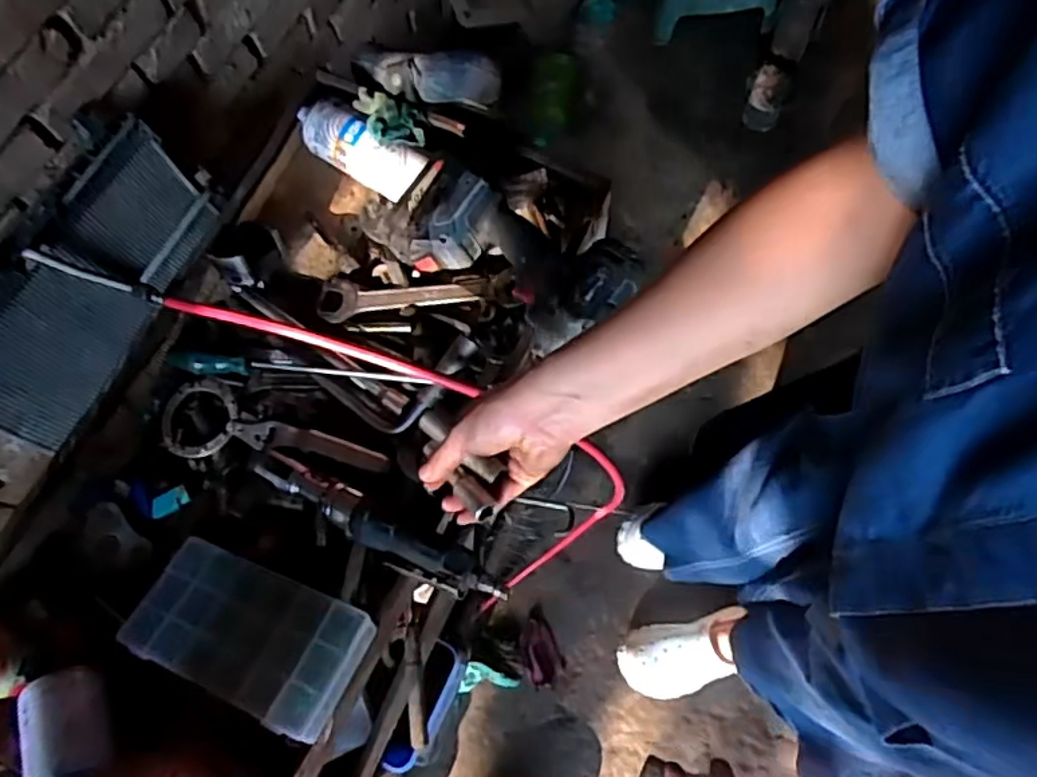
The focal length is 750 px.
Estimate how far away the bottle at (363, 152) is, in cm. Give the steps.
Opposite edges: (299, 110), (414, 182)
Actual size parallel to the image plane ≈ 14.6 cm
Size in pixels = √((414 - 299)² + (182 - 110)²) = 136 px
Distance from the camera = focal length × actual size / size in pixels = 750 × 14.6 / 136 = 80.5 cm
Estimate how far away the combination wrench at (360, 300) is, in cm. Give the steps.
Opposite edges: (316, 301), (504, 293)
Actual size parallel to the image plane ≈ 19.8 cm
Size in pixels = √((504 - 316)² + (301 - 293)²) = 188 px
Distance from the camera = focal length × actual size / size in pixels = 750 × 19.8 / 188 = 79.0 cm
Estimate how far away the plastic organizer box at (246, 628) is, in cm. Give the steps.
Opposite edges: (153, 584), (346, 687)
Actual size parallel to the image plane ≈ 18.6 cm
Size in pixels = √((346 - 153)² + (687 - 584)²) = 219 px
Distance from the camera = focal length × actual size / size in pixels = 750 × 18.6 / 219 = 63.7 cm
